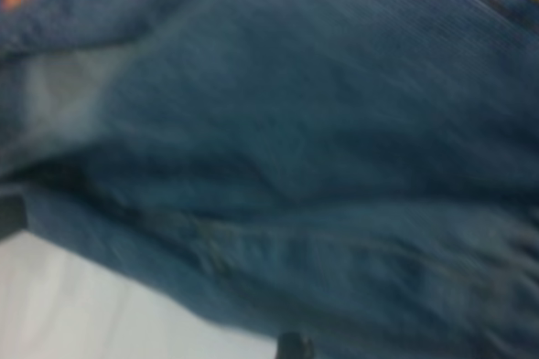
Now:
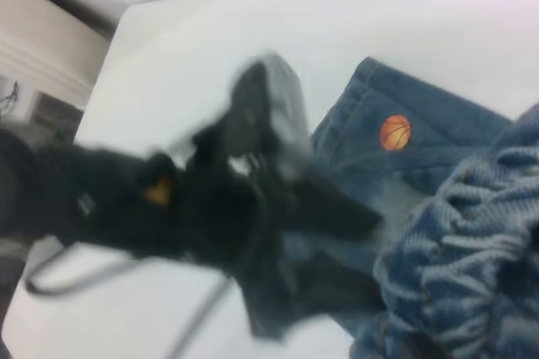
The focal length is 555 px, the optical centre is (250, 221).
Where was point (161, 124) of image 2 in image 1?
out of view
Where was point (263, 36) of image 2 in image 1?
out of view
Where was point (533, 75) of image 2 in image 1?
out of view
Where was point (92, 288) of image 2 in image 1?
out of view
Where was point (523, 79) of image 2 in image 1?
out of view
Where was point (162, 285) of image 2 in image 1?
out of view
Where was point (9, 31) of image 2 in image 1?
out of view
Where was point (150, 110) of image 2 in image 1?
out of view
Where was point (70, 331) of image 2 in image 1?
out of view
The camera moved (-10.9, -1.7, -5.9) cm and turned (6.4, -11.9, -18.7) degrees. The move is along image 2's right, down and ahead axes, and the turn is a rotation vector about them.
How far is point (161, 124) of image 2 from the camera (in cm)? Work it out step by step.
Match in image 1: out of view, so can't triangulate
Estimated depth ≈ 76.0 cm
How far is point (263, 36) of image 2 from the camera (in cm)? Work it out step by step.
Match in image 1: out of view, so can't triangulate
Estimated depth ≈ 63.3 cm
